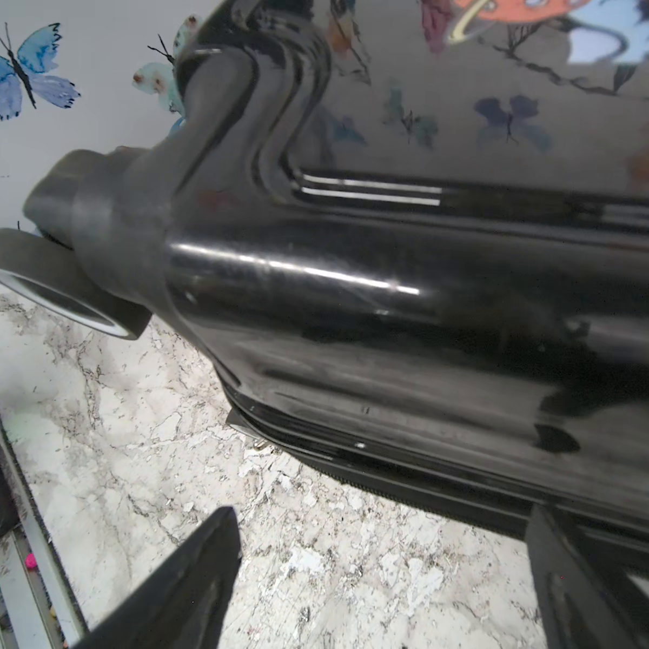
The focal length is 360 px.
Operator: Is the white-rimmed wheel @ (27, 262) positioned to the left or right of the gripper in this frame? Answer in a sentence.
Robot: To center on the white-rimmed wheel @ (27, 262), the arm must translate left.
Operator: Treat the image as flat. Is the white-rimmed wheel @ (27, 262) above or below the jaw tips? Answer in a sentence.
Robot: The white-rimmed wheel @ (27, 262) appears above the jaw tips in the image.
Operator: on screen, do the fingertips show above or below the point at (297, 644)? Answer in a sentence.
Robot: The fingertips appear above the point at (297, 644) in the camera image.
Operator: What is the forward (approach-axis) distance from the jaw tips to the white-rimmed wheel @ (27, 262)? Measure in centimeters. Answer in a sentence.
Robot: In the pointing direction, the distance still to close between the jaws and the white-rimmed wheel @ (27, 262) is 5 cm.
